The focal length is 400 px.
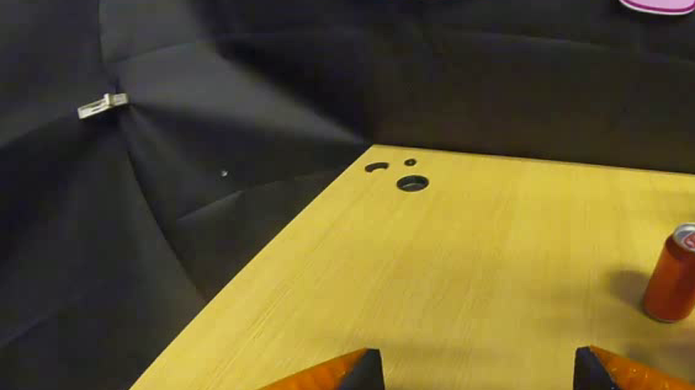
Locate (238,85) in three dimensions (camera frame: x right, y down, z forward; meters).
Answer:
(-0.217, -0.224, 0.703)

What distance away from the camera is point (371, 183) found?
676mm

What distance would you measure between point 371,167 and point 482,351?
460 mm

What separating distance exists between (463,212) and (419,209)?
68 mm

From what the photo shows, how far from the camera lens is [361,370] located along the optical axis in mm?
144

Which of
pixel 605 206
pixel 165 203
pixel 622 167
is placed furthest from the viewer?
pixel 165 203

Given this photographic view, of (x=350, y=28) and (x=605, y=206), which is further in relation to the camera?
(x=350, y=28)

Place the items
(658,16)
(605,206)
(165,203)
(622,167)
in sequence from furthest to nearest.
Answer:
(165,203), (622,167), (605,206), (658,16)

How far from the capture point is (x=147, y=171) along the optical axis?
2.175ft

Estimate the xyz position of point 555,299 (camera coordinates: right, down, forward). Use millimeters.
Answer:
(220, 136, 375)

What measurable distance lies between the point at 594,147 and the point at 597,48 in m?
0.20

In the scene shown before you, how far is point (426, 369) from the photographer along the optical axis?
0.34 m

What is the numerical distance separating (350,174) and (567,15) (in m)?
0.47

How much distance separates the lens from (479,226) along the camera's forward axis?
1.704 ft

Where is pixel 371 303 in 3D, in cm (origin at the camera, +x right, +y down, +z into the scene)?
(2.2, 13.8, 43.0)

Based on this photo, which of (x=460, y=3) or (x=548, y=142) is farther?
(x=548, y=142)

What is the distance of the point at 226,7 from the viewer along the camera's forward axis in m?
0.61

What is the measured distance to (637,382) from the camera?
95 mm

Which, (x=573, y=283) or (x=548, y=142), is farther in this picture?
(x=548, y=142)

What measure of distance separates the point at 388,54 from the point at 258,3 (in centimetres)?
25.7

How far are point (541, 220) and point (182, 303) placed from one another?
0.71 m

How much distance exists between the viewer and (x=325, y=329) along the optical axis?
0.40 meters

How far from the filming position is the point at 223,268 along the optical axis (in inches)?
32.41
